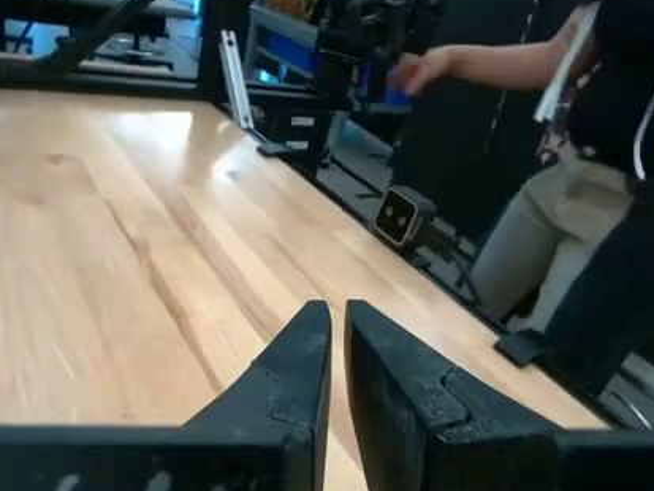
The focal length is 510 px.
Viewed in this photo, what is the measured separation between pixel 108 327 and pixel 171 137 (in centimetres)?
35.9

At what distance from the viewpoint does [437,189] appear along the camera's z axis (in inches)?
110.37

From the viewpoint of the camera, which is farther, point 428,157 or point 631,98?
point 428,157

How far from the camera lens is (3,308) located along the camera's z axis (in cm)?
27.8

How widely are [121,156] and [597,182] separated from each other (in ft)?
1.84

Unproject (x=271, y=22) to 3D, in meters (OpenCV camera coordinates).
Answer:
(-0.392, -1.558, 3.554)

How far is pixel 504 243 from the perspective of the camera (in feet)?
2.43

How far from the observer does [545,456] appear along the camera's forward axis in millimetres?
39

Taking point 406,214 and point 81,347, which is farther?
point 406,214

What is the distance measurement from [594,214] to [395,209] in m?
0.32

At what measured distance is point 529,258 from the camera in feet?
2.36

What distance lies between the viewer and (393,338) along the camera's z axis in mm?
86

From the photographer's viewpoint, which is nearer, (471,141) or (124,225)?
(124,225)

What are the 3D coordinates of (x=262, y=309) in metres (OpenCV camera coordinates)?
(-0.044, 0.043, 0.346)

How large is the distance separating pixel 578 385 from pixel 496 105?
2.30 metres

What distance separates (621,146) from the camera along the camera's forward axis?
626 mm

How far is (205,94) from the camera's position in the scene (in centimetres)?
76.8
